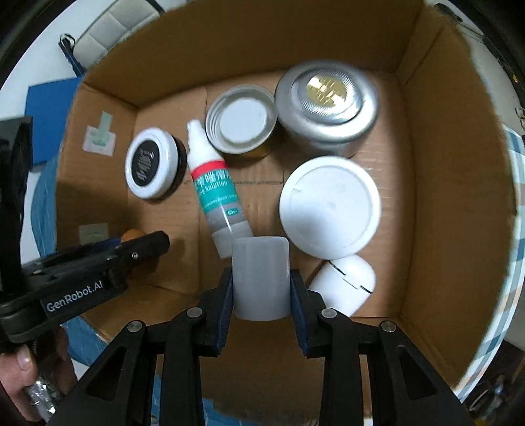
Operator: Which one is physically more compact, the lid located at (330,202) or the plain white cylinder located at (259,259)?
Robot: plain white cylinder
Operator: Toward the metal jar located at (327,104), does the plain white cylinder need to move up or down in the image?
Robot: up
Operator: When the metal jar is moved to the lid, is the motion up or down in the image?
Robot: down
